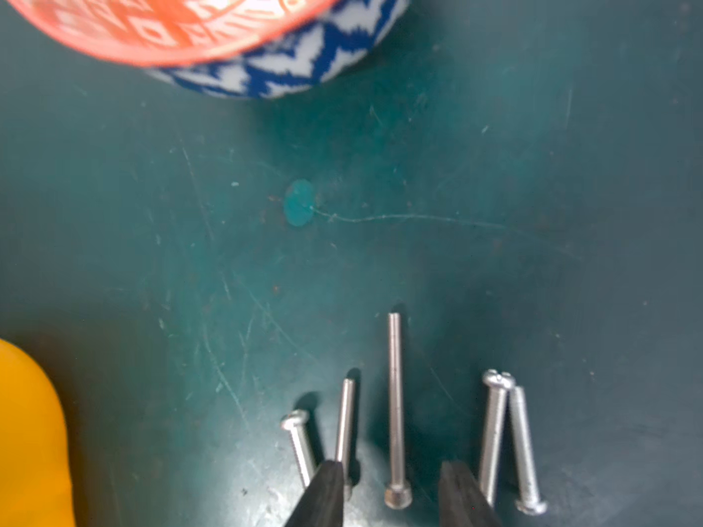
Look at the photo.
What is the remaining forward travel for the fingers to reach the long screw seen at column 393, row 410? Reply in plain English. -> The long screw seen at column 393, row 410 lies ahead of the gripper tips, along the gripper axis, by 0.8 in.
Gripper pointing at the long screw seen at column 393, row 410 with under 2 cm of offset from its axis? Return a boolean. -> true
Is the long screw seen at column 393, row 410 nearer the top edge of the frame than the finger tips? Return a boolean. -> True.
